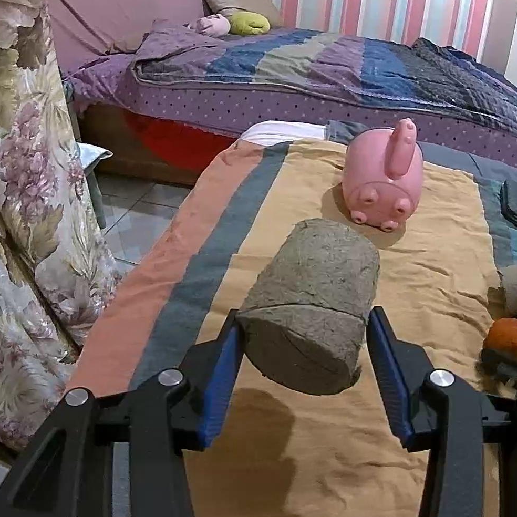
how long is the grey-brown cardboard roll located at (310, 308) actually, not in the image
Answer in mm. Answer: 67 millimetres.
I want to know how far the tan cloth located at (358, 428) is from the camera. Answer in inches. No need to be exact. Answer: 6 inches.
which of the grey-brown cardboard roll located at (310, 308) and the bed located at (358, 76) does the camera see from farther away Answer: The bed.
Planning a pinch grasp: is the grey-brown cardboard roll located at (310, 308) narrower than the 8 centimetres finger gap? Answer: Yes.
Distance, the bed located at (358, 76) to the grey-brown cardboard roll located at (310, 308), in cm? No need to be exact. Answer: 90 centimetres.
